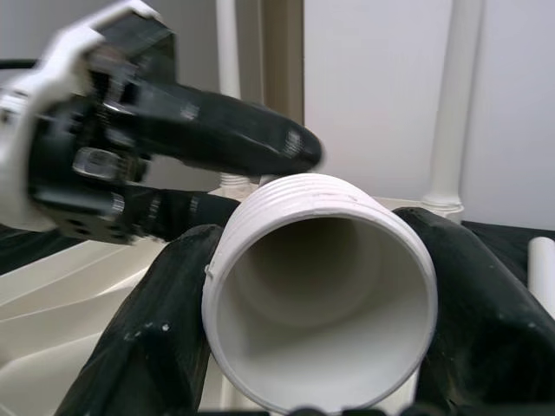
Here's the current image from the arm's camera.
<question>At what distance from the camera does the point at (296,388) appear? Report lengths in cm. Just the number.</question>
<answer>7.2</answer>
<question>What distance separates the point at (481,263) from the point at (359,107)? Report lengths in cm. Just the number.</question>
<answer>56.5</answer>
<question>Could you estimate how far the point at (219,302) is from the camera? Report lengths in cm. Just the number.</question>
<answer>6.6</answer>
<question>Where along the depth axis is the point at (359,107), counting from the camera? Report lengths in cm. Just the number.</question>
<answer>59.0</answer>
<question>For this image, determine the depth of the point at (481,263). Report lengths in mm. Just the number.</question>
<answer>61</answer>
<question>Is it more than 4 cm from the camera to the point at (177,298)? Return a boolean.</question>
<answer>true</answer>
